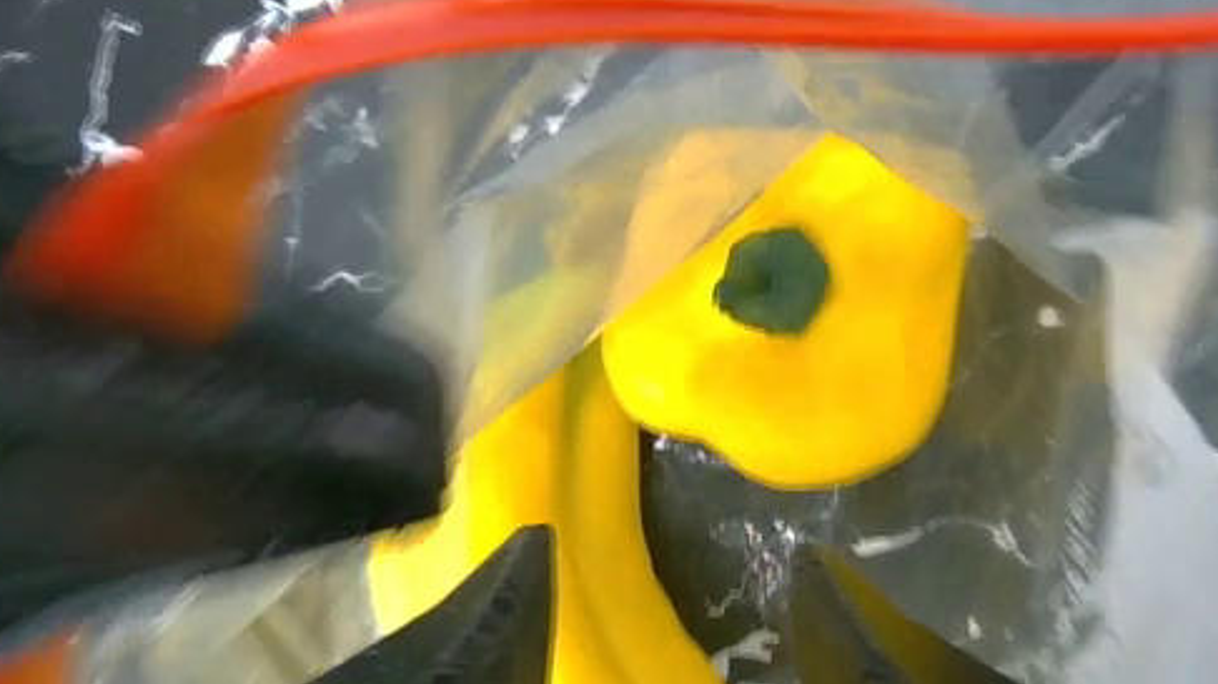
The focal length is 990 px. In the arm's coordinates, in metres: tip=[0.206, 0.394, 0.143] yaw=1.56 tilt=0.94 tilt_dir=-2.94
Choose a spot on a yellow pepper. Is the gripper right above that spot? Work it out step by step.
Yellow pepper: pixel (795, 349)
Going straight down, the gripper lands at: (797, 521)
Error right in the picture ≈ 0.015 m
Error up in the picture ≈ 0.036 m
Picture right, in the arm's axes = (cos(yaw), sin(yaw)) = (cos(1.56), sin(1.56)) = (0.011, 1.000)
Picture up, in the arm's axes = (-sin(yaw), cos(yaw)) = (-1.000, 0.011)
Move = error right × picture right + error up × picture up = 0.015 × (0.011, 1.000) + 0.036 × (-1.000, 0.011) = (-0.036, 0.015) m
Target = tip + move = (0.206, 0.394) + (-0.036, 0.015) = (0.170, 0.409) m
Length of the move = √((-0.036)² + 0.015²) = 0.039 m
Lined up (within 0.02 m)? 0.039 ≥ 0.02, so no
